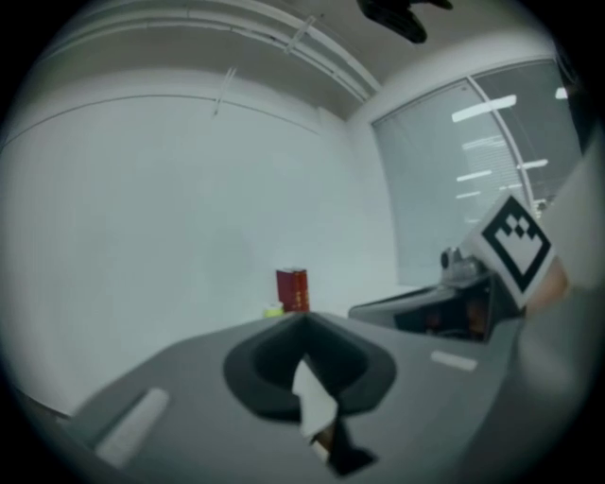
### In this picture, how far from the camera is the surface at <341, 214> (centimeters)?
Close to 115.9 cm.

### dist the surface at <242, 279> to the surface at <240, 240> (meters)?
I get 0.199 m.

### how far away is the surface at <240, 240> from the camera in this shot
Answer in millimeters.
Looks like 699 mm.

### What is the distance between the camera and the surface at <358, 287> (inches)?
47.3 in.

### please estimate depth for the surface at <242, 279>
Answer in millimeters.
Depth: 682 mm.

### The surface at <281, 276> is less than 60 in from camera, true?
Yes.

